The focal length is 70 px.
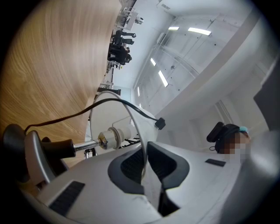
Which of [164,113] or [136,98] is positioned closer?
[164,113]

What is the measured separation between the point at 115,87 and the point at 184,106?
6817mm

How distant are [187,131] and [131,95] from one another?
5.670 metres

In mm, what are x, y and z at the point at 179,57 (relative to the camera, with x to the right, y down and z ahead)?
(1910, -2718, 2503)

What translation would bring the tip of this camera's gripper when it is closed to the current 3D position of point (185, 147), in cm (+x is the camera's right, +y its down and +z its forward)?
(185.8, 150.7, 217.2)

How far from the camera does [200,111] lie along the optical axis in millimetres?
1662

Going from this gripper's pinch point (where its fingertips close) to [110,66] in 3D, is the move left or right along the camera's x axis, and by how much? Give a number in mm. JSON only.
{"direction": "left", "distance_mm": 2271}

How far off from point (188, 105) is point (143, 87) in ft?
18.091

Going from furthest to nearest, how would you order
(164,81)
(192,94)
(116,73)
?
(116,73) > (164,81) > (192,94)

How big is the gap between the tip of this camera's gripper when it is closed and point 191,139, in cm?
300.8

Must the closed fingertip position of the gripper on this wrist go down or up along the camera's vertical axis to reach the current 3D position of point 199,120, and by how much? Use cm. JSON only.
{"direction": "down", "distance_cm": 29.8}

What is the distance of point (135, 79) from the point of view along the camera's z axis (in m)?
6.396

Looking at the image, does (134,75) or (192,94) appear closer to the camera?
(192,94)

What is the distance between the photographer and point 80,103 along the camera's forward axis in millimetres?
327

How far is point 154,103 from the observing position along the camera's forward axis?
4.749m

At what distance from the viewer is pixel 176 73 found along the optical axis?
298.7 cm

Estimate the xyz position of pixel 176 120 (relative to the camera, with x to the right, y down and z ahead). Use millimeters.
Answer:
(1273, 348, 2205)

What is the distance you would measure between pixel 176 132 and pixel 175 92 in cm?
205.3

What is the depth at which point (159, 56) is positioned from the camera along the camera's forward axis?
4.218 m

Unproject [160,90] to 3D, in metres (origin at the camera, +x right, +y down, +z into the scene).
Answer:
(1.257, -1.387, 4.245)

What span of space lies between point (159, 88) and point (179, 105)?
3.270 m

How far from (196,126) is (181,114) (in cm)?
102.1

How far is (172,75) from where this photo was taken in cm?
331.5

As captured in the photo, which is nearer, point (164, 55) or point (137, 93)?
point (164, 55)

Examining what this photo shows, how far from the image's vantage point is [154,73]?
15.971ft

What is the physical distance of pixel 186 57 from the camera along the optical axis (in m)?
2.141

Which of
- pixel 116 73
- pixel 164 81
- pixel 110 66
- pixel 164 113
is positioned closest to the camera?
pixel 164 113
